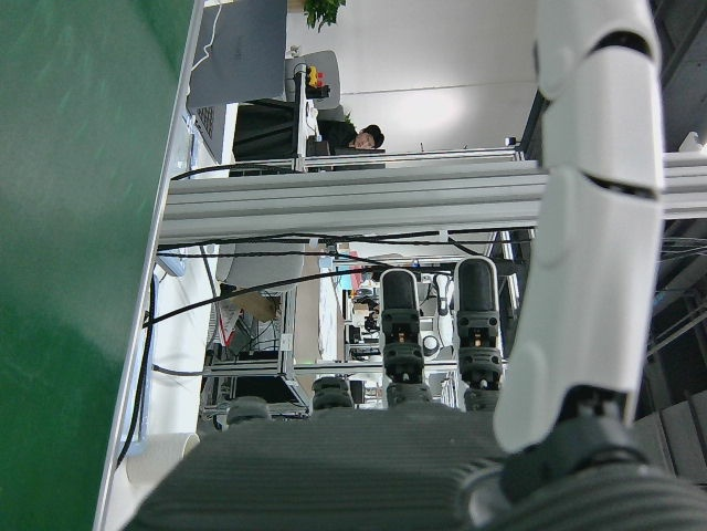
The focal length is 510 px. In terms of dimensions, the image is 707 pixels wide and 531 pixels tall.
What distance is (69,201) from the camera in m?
0.24

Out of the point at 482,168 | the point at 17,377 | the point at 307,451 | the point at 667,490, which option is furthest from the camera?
the point at 482,168

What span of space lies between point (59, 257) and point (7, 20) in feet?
0.32

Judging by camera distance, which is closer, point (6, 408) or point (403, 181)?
point (6, 408)

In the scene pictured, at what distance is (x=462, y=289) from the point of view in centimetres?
22.5

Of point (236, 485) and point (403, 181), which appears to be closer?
point (236, 485)

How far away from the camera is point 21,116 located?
0.21 m

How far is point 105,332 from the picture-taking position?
275mm

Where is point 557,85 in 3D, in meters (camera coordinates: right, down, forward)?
(0.034, -0.031, 0.087)

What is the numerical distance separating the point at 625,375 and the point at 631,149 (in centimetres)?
3.3

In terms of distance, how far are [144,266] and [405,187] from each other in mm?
265

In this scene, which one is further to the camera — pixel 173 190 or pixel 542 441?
pixel 173 190

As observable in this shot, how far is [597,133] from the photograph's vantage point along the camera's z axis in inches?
3.10

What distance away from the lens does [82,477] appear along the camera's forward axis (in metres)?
0.25

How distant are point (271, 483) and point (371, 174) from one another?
451 millimetres

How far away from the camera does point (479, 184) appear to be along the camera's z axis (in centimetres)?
49.5

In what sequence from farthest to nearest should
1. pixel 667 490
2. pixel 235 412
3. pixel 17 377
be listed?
pixel 17 377 > pixel 235 412 > pixel 667 490

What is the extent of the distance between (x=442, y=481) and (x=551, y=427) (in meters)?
0.02

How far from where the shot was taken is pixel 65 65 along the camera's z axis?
0.24m

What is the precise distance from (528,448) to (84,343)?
237mm

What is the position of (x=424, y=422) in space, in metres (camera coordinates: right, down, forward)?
(0.013, 0.029, 0.097)

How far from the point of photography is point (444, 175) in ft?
1.65

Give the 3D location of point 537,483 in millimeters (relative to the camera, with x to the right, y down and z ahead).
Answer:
(27, 31, 74)
